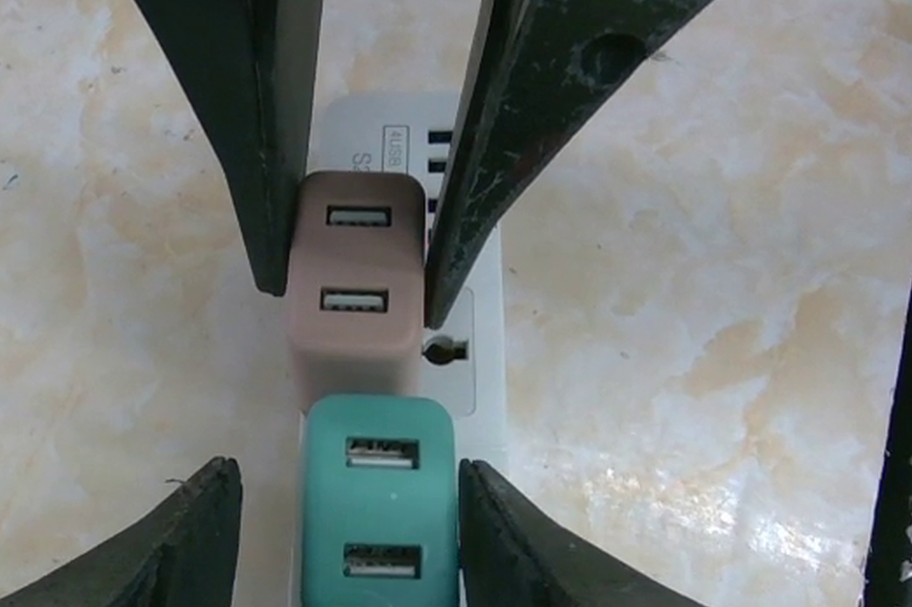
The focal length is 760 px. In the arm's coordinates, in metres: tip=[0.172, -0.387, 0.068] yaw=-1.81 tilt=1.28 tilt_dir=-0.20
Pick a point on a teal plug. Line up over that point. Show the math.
Teal plug: pixel (379, 583)
Going straight down, the gripper lands at: (347, 479)
Gap right in the image ≈ 0.009 m
Gap up in the image ≈ -0.024 m
Image right, in the arm's axes = (cos(yaw), sin(yaw)) = (cos(-1.81), sin(-1.81)) = (-0.237, -0.972)
Image up, in the arm's axes = (-sin(yaw), cos(yaw)) = (0.972, -0.237)
Move = gap right × image right + gap up × image up = 0.009 × (-0.237, -0.972) + (-0.024) × (0.972, -0.237) = (-0.025, -0.003) m
New position = tip + move = (0.172, -0.387) + (-0.025, -0.003) = (0.147, -0.390) m
Length of the move = √((-0.025)² + (-0.003)²) = 0.025 m
Lined up to begin with (within 0.02 m)? 0.025 ≥ 0.02, so no
